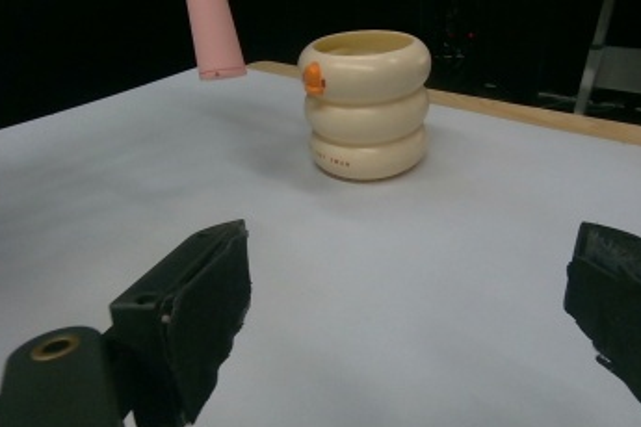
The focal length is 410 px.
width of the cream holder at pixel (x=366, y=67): 95 millimetres.
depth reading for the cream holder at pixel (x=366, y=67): 275 millimetres.
